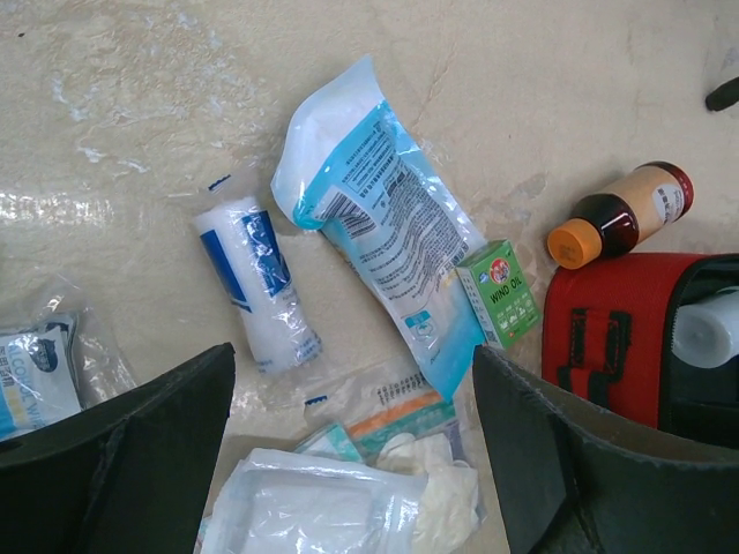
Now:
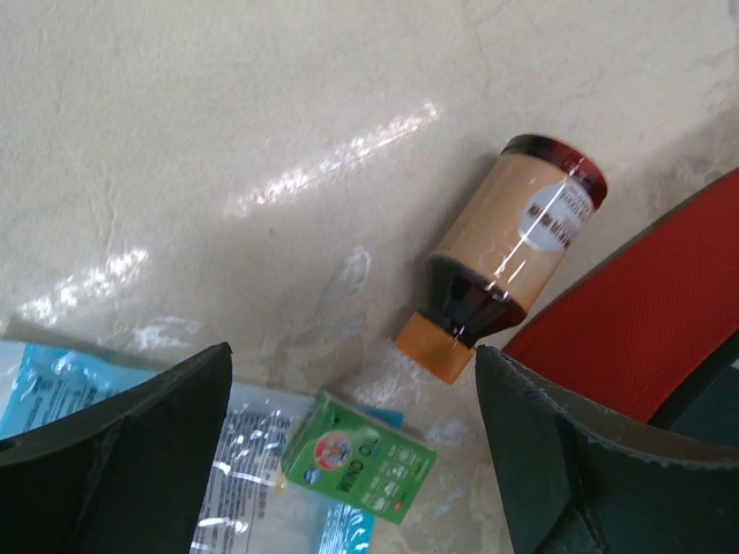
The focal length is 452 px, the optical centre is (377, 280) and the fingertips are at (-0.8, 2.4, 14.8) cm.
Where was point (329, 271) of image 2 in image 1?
[525, 177]
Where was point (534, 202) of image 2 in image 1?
[661, 187]
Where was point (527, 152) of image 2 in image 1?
[660, 167]
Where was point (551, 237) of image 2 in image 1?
[664, 209]
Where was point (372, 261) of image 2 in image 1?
[547, 187]
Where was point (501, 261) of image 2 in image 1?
[640, 206]
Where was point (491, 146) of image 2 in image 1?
[622, 168]
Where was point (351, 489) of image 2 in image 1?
[496, 303]
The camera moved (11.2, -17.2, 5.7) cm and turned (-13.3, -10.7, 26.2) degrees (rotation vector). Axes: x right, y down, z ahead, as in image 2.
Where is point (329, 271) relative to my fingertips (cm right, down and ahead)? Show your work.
Match in image 1: (525, 177)
Lens distortion: small
Corrected for the turn = (525, 177) rotated by (13.3, 10.7, -26.2) degrees = (544, -41)
Parallax in y = -41 - 271 = -312 px
Pixels from centre = -41 - 280 = -321 px
Depth = (focal length * move down - pixels from centre * move ahead) / parallax = (452 * (-17.2) - (-321) * 5.7) / (-312) = (-7774.4 - (-1829.7)) / (-312) = -5944.7 / (-312) = 19.1 cm
Right of the camera = (x - centre x) * depth / focal length = (329 - 377) * 19.1 / 452 = -2.0 cm
Down from the camera = (y - centre y) * depth / focal length = (271 - 280) * 19.1 / 452 = -0.4 cm
From the fingertips = (right, down, depth) - fingertips = (-2.0, -0.4, 19.1) - (-0.8, 2.4, 14.8) = (-1.2, -2.8, 4.3) cm
Between the fingers? no
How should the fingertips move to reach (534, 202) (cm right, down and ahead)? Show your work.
Match in image 1: (661, 187)
Lens distortion: small
Corrected for the turn = (661, 187) rotated by (13.3, 10.7, -26.2) degrees = (718, -129)
Parallax in y = -129 - 202 = -331 px
Pixels from centre = -129 - 280 = -409 px
Depth = (focal length * move down - pixels from centre * move ahead) / parallax = (452 * (-17.2) - (-409) * 5.7) / (-331) = (-7774.4 - (-2331.3)) / (-331) = -5443.1 / (-331) = 16.4 cm
Right of the camera = (x - centre x) * depth / focal length = (534 - 377) * 16.4 / 452 = 5.7 cm
Down from the camera = (y - centre y) * depth / focal length = (202 - 280) * 16.4 / 452 = -2.8 cm
From the fingertips = (right, down, depth) - fingertips = (5.7, -2.8, 16.4) - (-0.8, 2.4, 14.8) = (6.5, -5.2, 1.6) cm
Between the fingers? no
